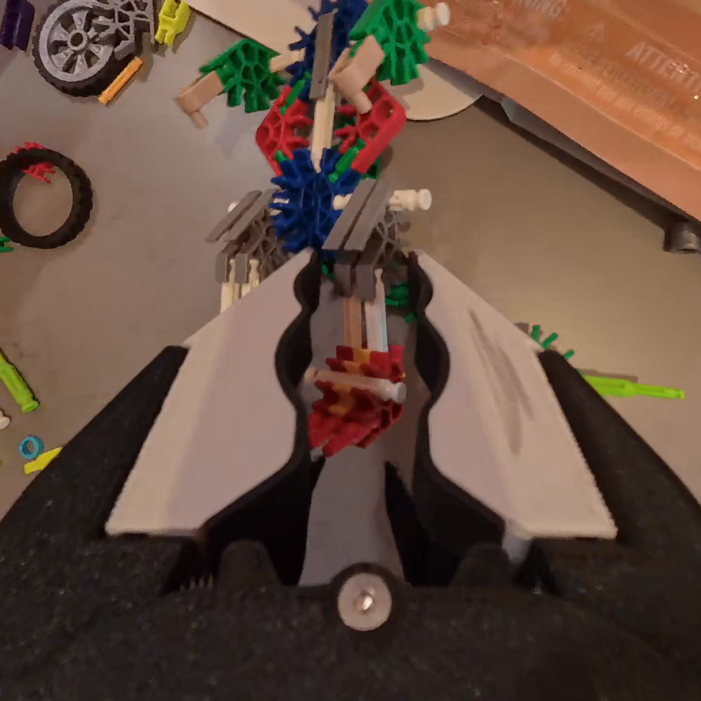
(1) i need the depth for point (39,534)
[A] 6.6 centimeters [B] 3.1 centimeters
Solution: [A]
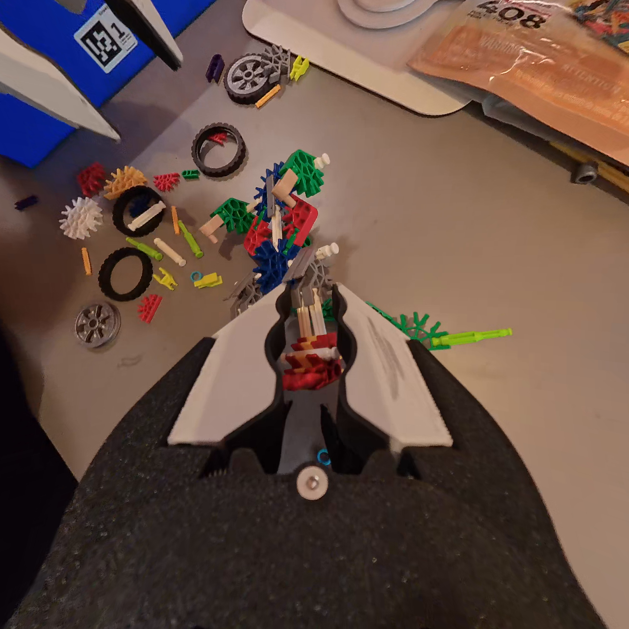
(2) i need the depth for point (562,520)
[A] 14.4 centimeters [B] 31.3 centimeters [C] 3.0 centimeters [D] 6.6 centimeters
Solution: [A]
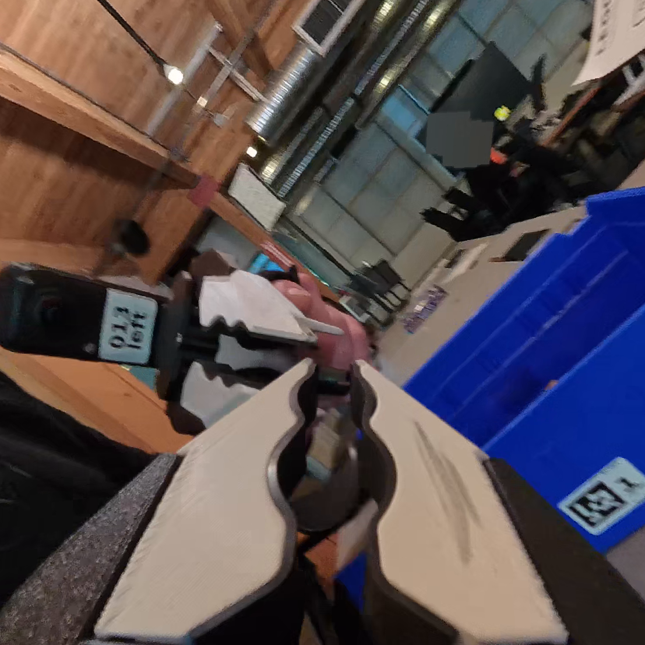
(3) i need the depth for point (391,302)
[A] 230.4 centimeters [B] 976.6 centimeters [C] 474.3 centimeters
Solution: [C]
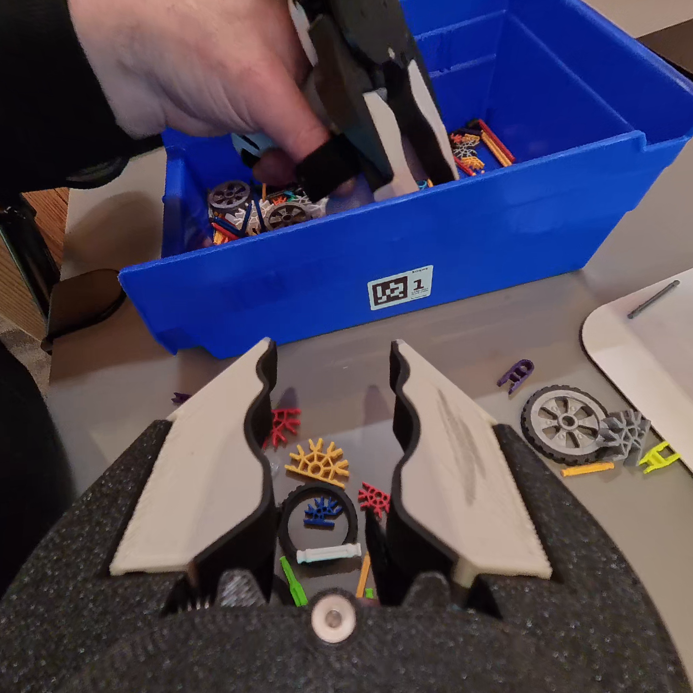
(4) i need the depth for point (588,545)
[A] 3.4 centimeters [B] 6.3 centimeters [C] 1.8 centimeters
Solution: [B]
